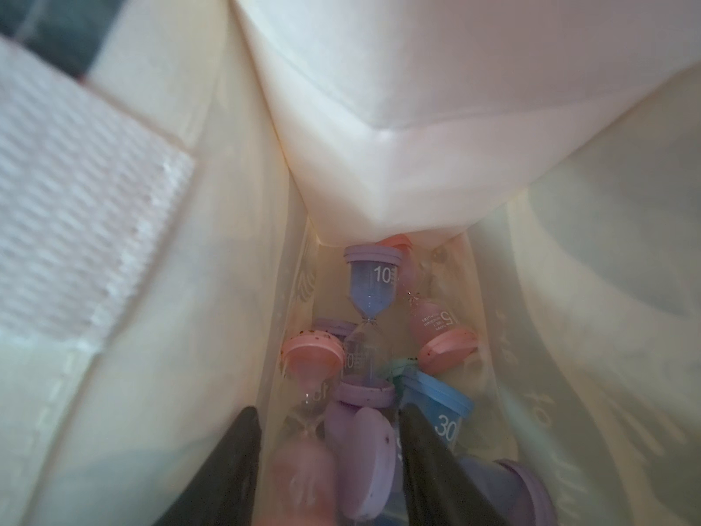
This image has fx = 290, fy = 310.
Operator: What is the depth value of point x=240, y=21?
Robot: It's 6.2 cm away.
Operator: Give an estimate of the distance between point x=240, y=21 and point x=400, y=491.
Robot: About 15.4 cm apart.
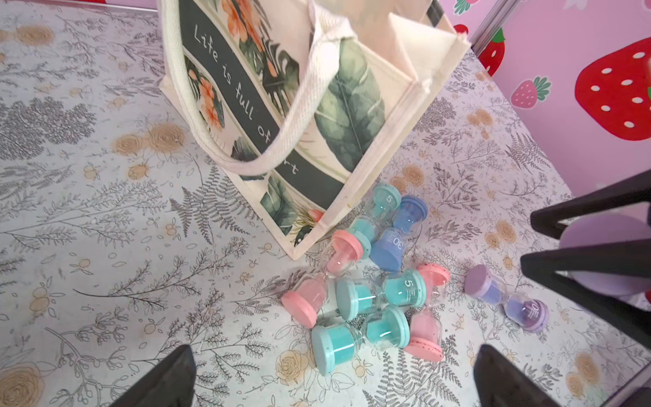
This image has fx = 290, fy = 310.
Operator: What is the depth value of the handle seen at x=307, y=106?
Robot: It's 18.0 cm away.
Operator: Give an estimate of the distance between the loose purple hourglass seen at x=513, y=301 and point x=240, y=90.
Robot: About 42.0 cm apart.
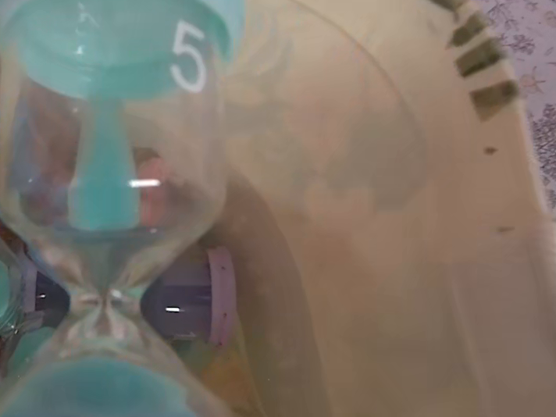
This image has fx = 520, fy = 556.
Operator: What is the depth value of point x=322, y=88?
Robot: It's 17.9 cm away.
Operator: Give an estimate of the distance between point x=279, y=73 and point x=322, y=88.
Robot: About 1.4 cm apart.
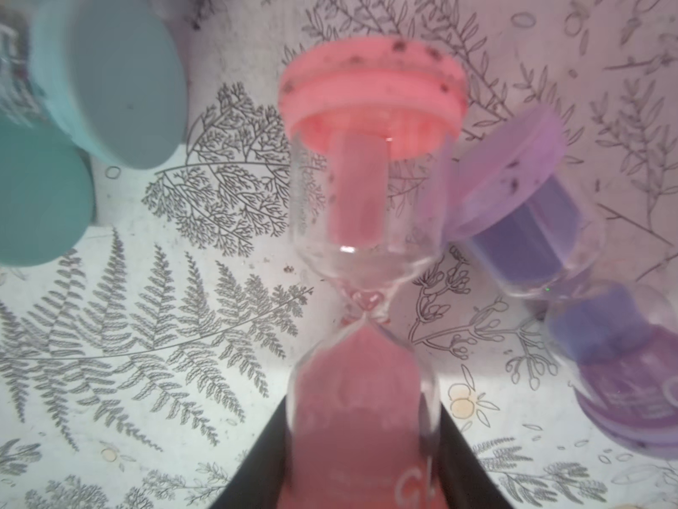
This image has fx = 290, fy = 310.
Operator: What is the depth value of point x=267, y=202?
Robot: It's 11.5 cm away.
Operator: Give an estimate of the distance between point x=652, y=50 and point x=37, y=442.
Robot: About 30.7 cm apart.
